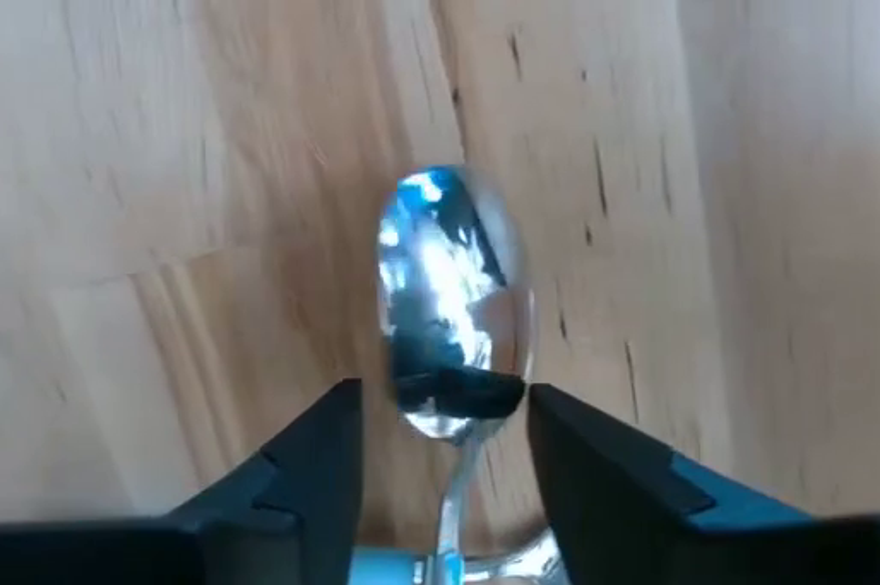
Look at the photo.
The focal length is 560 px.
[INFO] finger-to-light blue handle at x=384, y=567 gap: 4.3 centimetres
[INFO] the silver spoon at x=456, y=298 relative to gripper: 0.3 centimetres to the left, 2.4 centimetres up and 0.8 centimetres back
